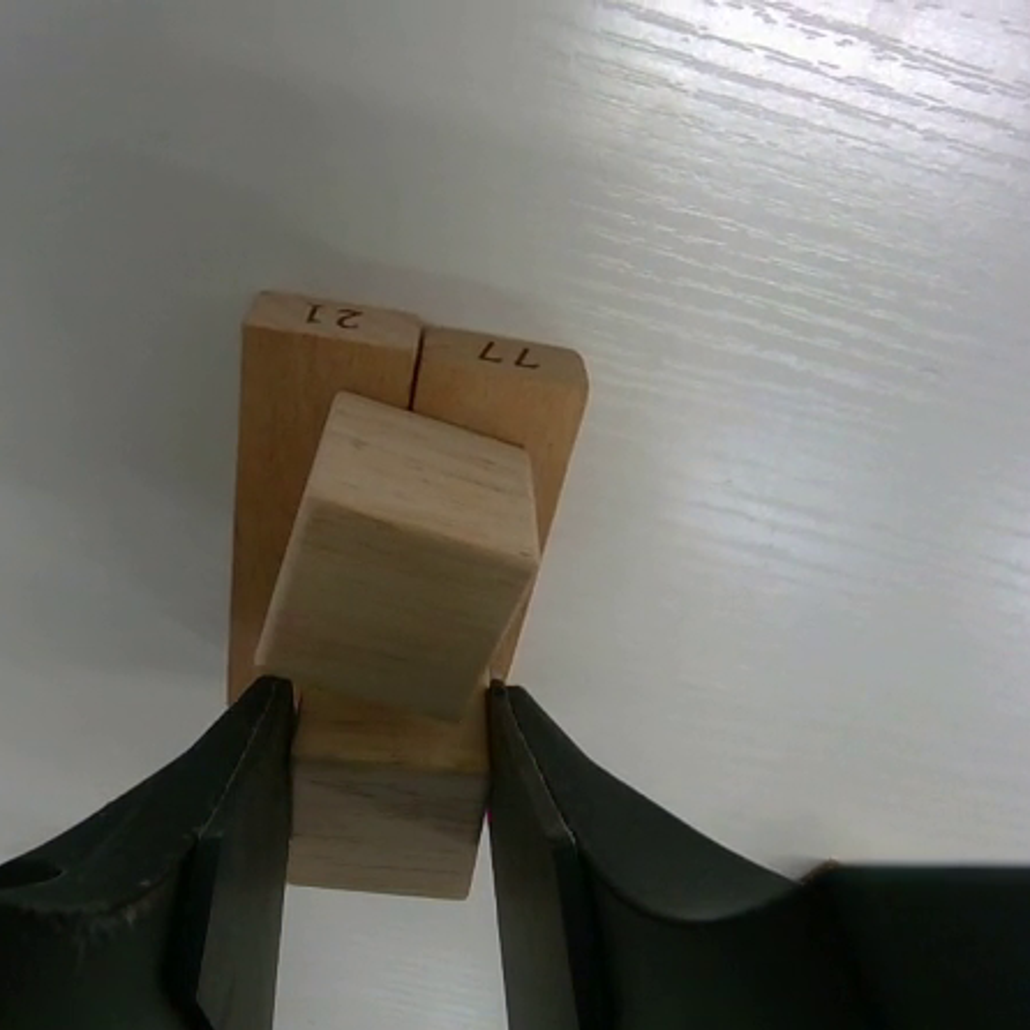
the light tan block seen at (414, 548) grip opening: 2.8 centimetres
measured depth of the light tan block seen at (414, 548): 10.7 centimetres
